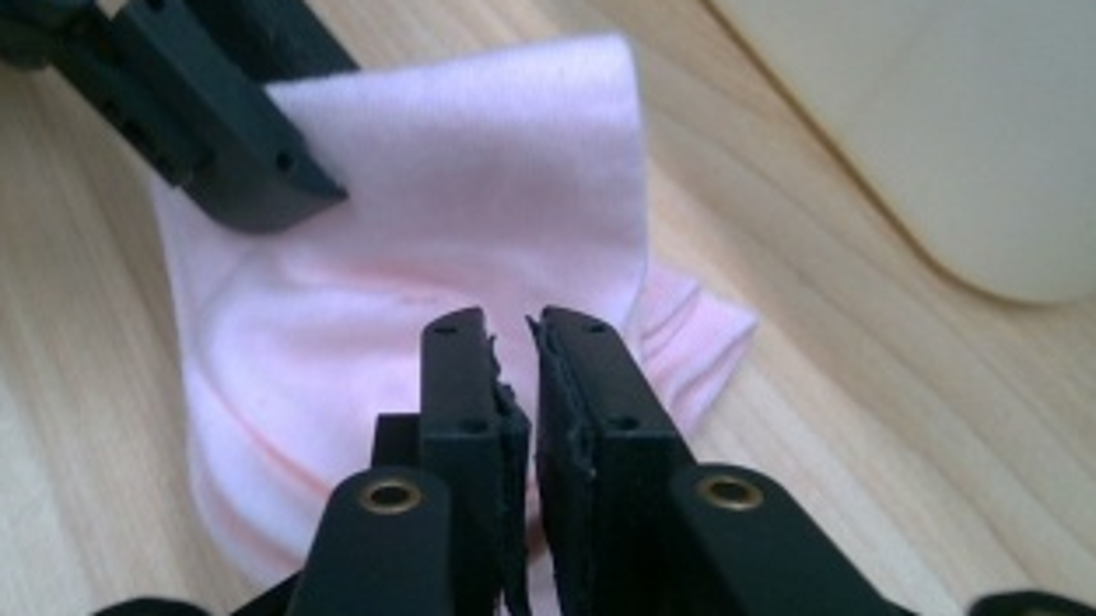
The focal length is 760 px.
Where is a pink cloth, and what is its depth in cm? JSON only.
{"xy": [481, 152], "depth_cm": 10.3}
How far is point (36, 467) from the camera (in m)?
0.13
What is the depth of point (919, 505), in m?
0.14
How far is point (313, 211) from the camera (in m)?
0.11
